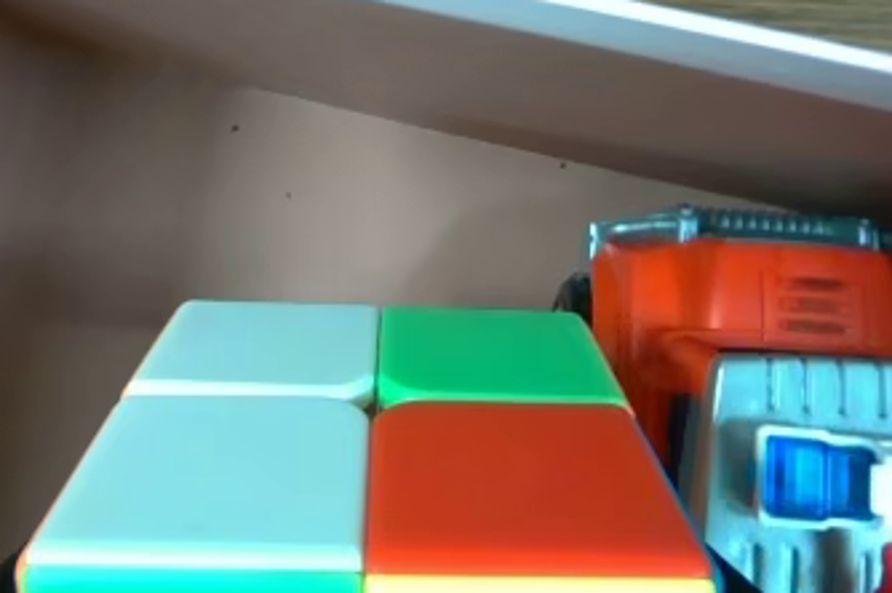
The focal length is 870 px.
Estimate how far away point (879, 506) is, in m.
0.112
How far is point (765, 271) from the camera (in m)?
0.128
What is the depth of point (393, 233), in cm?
17.4
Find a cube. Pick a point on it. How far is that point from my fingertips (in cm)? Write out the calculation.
Where the fingertips would meet: at (374, 526), depth ≈ 9.5 cm
Cube: at (458, 356), depth ≈ 9.4 cm
Ahead = object depth - fingertip depth = 9.4 - 9.5 = -0.1 cm
Right of the fingertips ≈ 0.9 cm
Down from the fingertips ≈ -1.9 cm
Distance = √(ahead² + right² + down²) = √((-0.1)² + 0.9² + (-1.9)²) = 2.1 cm
